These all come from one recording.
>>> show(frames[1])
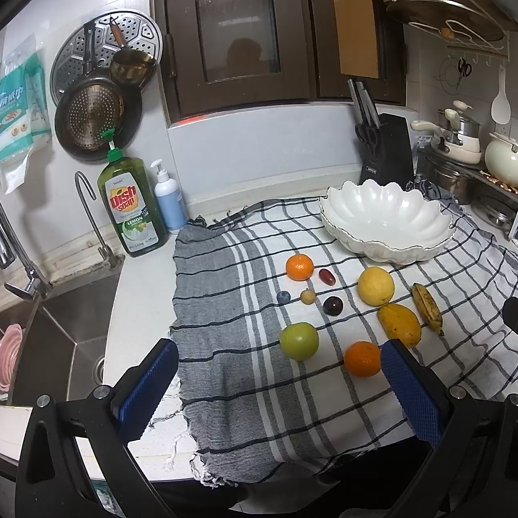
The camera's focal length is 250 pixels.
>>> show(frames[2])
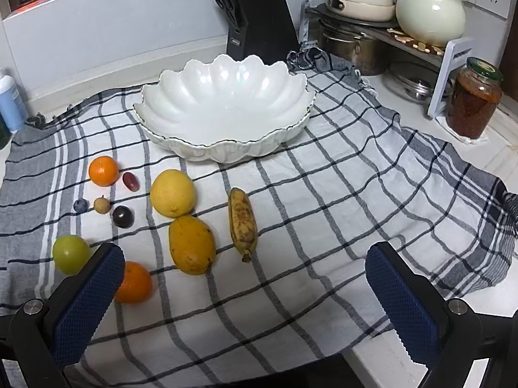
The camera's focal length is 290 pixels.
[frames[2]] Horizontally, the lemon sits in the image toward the left.
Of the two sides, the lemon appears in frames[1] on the right.
